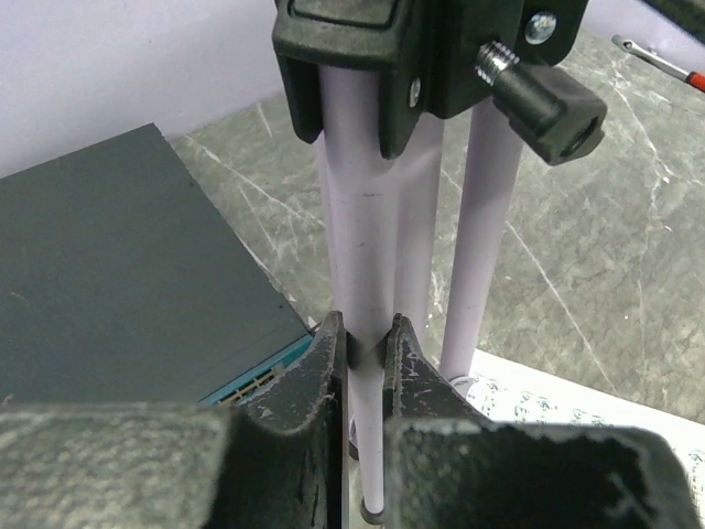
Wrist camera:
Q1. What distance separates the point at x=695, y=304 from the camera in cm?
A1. 40.5 centimetres

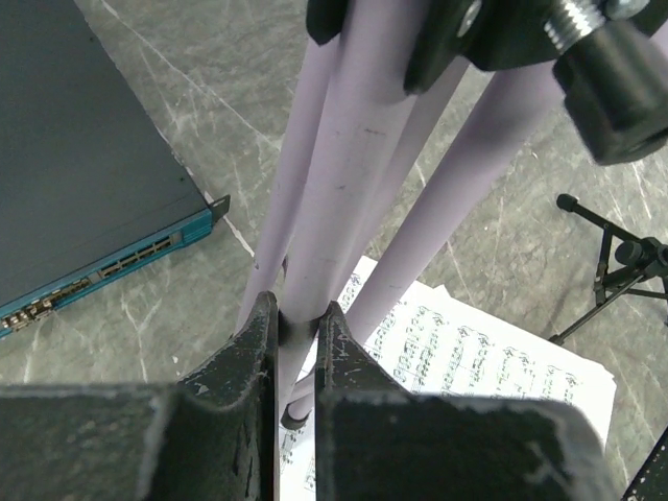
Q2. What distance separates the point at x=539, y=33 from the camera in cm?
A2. 7.3 centimetres

